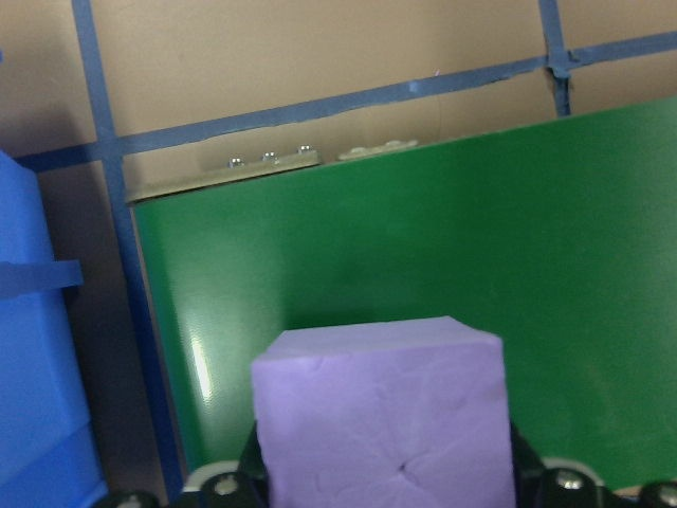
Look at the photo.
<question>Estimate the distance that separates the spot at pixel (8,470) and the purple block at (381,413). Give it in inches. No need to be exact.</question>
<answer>The distance is about 6 inches.</answer>
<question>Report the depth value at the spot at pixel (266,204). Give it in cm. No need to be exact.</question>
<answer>The camera is 19 centimeters from the spot at pixel (266,204).</answer>
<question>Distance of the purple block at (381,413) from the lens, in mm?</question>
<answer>126 millimeters or so.</answer>
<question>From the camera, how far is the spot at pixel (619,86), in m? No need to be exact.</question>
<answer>It's about 0.26 meters away.</answer>
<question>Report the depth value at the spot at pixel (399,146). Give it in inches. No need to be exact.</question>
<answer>It's 10 inches away.</answer>
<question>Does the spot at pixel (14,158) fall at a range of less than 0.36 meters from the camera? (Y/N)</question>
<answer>Y</answer>
